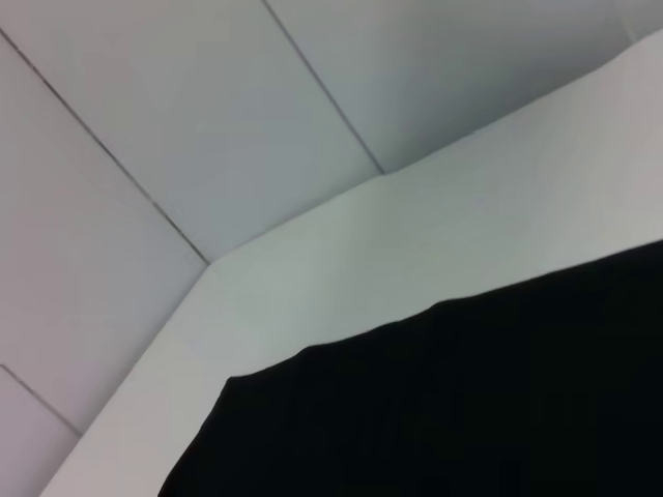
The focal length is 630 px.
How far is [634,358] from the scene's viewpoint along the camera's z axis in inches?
15.36

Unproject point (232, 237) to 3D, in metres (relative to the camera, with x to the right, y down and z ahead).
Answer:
(-0.190, -0.023, 1.131)

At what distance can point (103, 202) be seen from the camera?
3.441 ft

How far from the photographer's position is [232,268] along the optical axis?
1.078 m

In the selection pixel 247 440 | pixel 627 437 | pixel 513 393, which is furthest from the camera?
pixel 247 440

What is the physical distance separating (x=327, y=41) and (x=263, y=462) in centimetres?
56.4

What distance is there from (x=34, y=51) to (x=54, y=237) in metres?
0.295

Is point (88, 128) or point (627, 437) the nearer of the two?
point (627, 437)

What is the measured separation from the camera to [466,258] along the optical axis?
24.25 inches

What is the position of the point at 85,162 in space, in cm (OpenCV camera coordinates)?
(-41.5, -14.6, 104.0)

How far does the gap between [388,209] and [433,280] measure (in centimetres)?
24.0

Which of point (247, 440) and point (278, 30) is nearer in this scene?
point (247, 440)

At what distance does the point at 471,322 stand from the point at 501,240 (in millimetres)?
115

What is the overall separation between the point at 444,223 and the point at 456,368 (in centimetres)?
25.1

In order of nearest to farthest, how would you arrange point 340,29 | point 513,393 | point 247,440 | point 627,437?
point 627,437 < point 513,393 < point 247,440 < point 340,29

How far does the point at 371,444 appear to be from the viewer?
48.1cm

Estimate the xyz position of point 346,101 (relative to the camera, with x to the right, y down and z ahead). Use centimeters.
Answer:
(1.3, -21.4, 90.5)

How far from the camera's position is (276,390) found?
0.639 metres

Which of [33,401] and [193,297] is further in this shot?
[193,297]

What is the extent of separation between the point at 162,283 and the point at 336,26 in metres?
0.536

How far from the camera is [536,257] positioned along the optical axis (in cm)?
54.3

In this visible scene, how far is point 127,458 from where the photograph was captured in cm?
74.8

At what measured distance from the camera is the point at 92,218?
1027 millimetres
